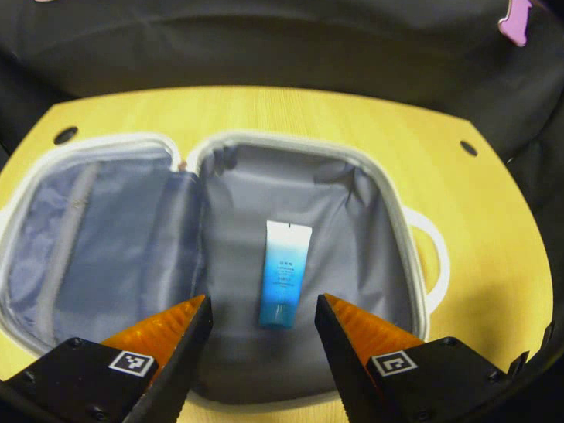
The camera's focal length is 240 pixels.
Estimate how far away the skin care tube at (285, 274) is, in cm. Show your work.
True size: about 3.5 cm
Edges: (264, 273), (303, 276)
Apparent size = sqrt((303 - 264)^2 + (276 - 273)^2) = 39 px
Depth = focal length * true size / apparent size = 240 * 3.5 / 39 = 21.5 cm
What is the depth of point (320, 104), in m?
0.42
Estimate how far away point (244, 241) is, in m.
0.23
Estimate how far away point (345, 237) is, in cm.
24.9
